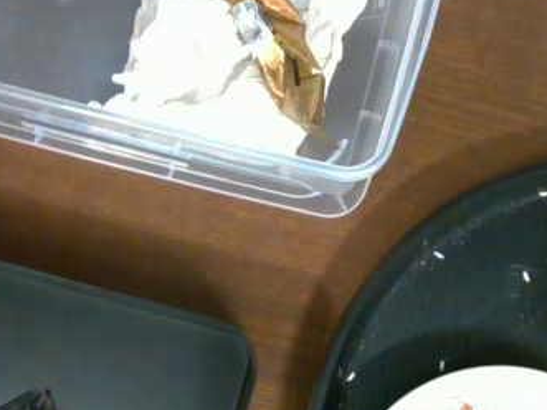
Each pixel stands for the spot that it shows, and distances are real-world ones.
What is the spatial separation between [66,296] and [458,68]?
277 millimetres

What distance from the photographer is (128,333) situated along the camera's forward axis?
31.8cm

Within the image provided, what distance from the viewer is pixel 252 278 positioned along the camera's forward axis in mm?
320

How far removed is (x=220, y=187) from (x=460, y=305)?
15.9cm

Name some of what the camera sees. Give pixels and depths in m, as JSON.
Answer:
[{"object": "white napkin", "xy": [194, 61], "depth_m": 0.320}, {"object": "brown wrapper", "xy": [268, 19], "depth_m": 0.304}, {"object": "shallow black bin", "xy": [10, 359], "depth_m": 0.321}]

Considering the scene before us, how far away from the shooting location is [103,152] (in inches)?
13.39

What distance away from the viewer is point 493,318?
302mm

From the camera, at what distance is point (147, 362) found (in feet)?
1.03

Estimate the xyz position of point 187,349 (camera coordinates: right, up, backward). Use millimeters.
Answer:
(-49, -84, -313)

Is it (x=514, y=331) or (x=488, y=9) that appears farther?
(x=488, y=9)

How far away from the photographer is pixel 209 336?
0.31m

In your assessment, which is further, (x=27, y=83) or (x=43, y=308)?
(x=27, y=83)

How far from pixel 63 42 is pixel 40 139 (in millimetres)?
63

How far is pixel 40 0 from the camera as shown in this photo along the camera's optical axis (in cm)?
35.9

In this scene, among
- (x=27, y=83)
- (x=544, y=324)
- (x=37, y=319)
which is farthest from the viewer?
(x=27, y=83)

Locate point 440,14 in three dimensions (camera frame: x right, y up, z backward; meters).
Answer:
(0.108, 0.123, -0.342)

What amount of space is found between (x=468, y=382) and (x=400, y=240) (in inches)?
3.45

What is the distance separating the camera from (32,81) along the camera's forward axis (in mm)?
349
